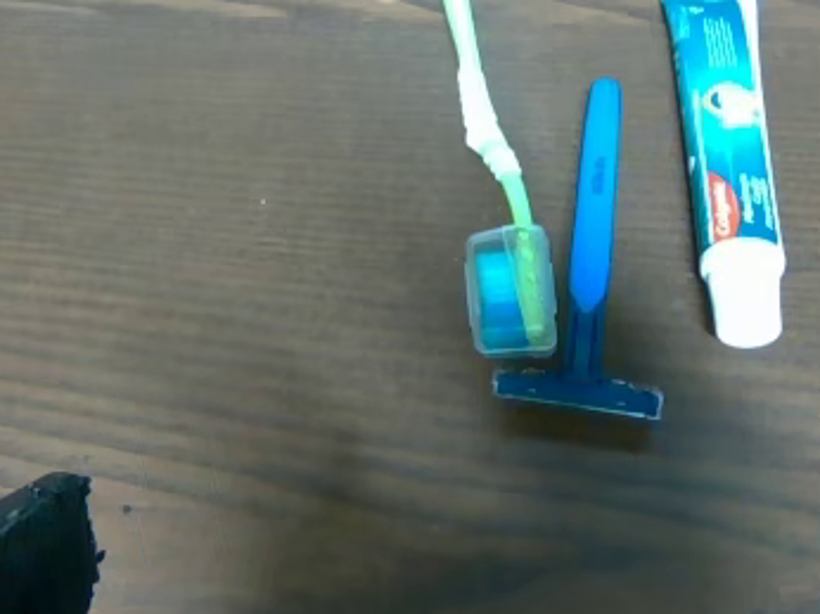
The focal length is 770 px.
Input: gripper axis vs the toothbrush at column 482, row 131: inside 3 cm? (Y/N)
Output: Y.
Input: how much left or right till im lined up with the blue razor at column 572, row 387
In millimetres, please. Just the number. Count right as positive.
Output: +33
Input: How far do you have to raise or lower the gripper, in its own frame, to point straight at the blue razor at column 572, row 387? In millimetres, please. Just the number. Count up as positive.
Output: -48
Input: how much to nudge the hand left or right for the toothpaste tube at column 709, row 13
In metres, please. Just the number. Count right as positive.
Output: +0.089
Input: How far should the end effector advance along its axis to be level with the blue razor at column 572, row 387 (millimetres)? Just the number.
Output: 88
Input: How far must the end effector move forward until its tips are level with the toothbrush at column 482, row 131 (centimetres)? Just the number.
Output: 17.0
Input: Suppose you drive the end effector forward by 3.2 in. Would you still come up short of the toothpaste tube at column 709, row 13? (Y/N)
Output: Y.
